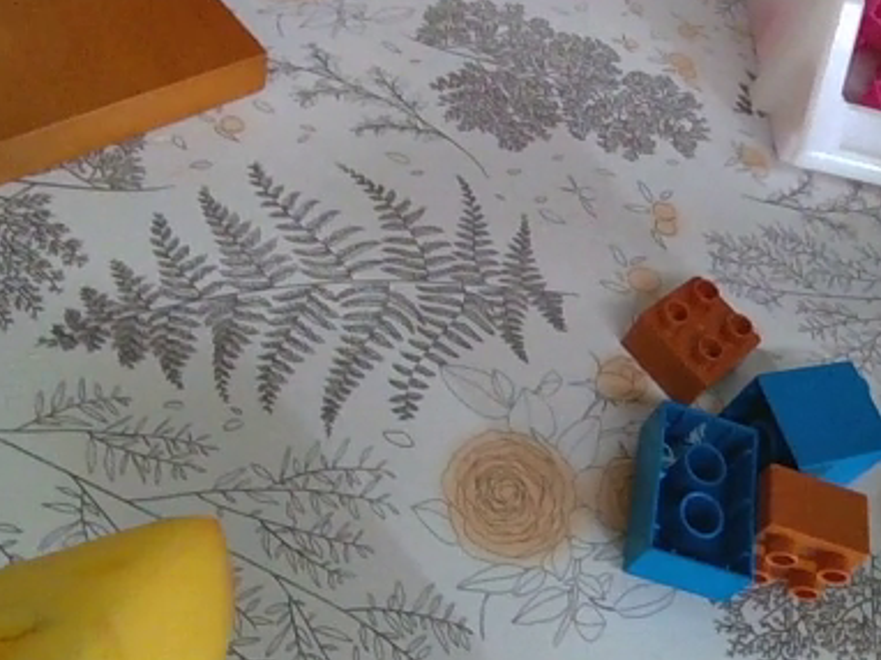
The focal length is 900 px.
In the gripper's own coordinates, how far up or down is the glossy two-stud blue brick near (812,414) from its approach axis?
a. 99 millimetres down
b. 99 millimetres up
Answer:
a.
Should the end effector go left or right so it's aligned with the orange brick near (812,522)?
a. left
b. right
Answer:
b.
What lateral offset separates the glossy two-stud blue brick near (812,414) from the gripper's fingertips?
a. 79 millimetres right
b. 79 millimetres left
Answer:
a.
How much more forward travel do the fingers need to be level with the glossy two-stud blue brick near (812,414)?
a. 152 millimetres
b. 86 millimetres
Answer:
a.
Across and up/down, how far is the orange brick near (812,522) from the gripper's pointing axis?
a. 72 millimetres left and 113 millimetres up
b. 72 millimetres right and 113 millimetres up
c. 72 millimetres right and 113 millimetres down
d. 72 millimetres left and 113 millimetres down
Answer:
c.
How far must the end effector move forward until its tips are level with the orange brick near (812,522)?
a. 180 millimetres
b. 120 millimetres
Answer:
b.
